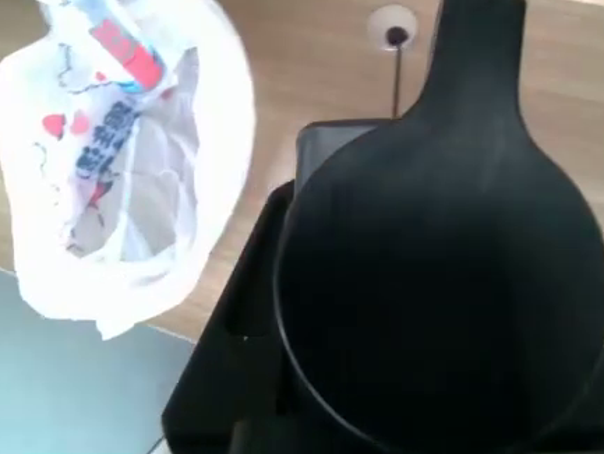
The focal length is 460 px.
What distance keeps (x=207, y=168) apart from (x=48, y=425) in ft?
3.757

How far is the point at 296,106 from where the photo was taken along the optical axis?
506 millimetres

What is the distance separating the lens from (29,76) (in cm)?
46.1

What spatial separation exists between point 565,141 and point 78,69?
51.4 cm

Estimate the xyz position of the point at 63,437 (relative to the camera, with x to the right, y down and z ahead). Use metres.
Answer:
(-0.611, 0.543, 1.217)

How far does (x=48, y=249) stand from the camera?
446mm

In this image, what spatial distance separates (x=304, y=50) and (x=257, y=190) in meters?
0.170

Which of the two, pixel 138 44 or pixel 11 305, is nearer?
pixel 138 44

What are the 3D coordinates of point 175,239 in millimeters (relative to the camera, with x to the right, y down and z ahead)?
(-132, 14, 488)

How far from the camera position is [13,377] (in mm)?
1266

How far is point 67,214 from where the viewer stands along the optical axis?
0.514m

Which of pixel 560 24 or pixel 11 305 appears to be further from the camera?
pixel 11 305

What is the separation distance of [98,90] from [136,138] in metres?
0.069

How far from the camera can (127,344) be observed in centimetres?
122.3

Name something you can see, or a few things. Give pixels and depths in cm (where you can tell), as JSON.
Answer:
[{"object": "black box", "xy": [235, 368]}, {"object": "bag", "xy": [119, 165], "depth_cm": 53.0}]

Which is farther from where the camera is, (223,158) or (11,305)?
(11,305)

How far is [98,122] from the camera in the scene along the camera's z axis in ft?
1.750

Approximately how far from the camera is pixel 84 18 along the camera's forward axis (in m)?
0.388
